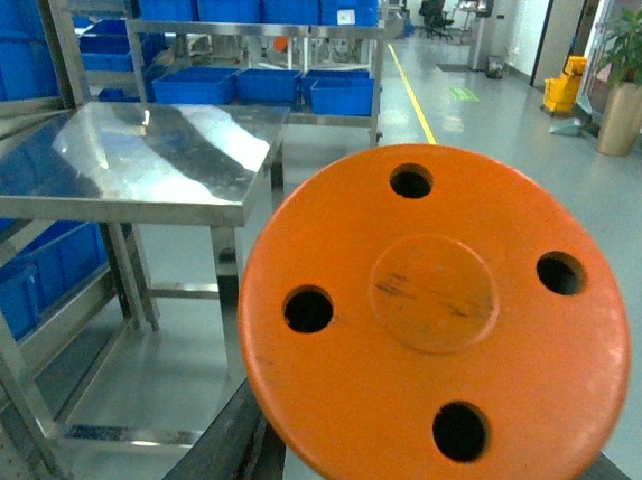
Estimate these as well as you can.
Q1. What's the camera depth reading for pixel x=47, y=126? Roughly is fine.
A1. It's about 103 cm away.

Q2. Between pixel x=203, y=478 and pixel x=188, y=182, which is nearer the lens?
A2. That's pixel x=203, y=478.

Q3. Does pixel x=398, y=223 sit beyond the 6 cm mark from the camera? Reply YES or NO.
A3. YES

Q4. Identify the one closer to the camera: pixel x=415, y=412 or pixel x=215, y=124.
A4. Pixel x=415, y=412 is in front.

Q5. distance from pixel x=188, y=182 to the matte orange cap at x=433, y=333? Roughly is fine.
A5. My estimate is 73 cm.

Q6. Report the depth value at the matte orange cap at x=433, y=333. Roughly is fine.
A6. Maybe 7 cm.

